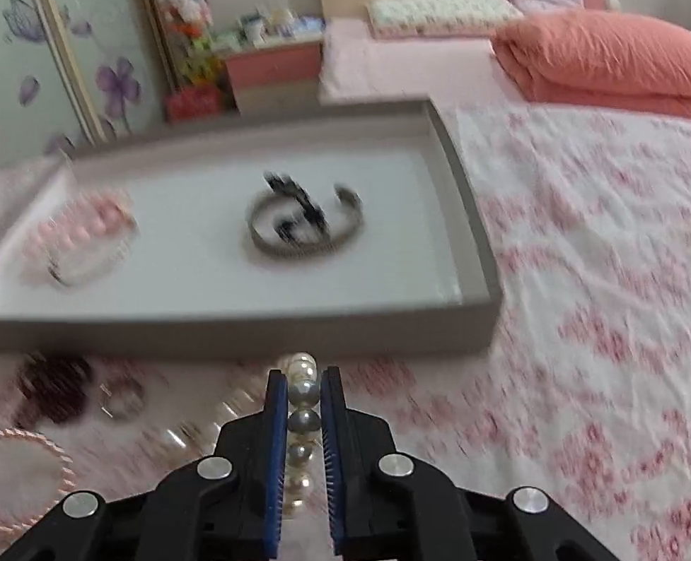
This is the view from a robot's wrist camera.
3D dist the surface at (x=153, y=251) to the surface at (x=99, y=543) - 226 mm
the surface at (x=51, y=213) distance to camera - 312 mm
depth at the surface at (x=282, y=105) - 1915 mm
distance from the surface at (x=614, y=131) to the surface at (x=51, y=213) - 501 mm
the surface at (x=274, y=471) to the surface at (x=99, y=543) depth separation - 22 mm
